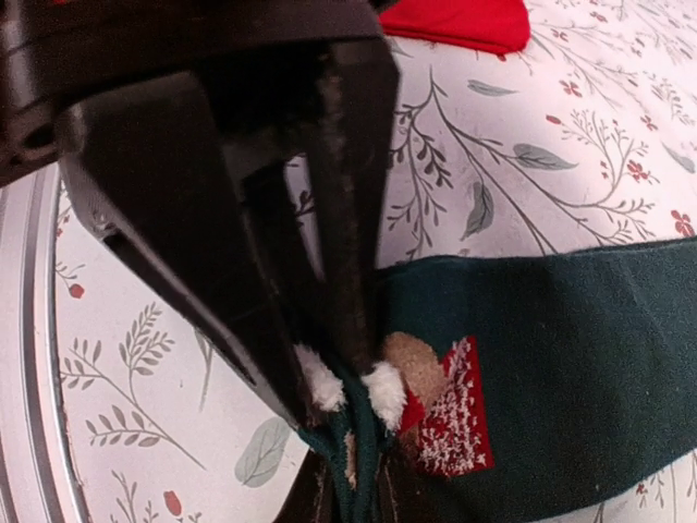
Prompt: Under 5 cm from the camera, the spot at pixel (428, 372)?
Response: Nope.

Prompt: Under 9 cm from the camera, the spot at pixel (97, 250)?
Response: Nope.

Prompt: Under 30 cm from the camera, the spot at pixel (590, 40)?
Response: Yep.

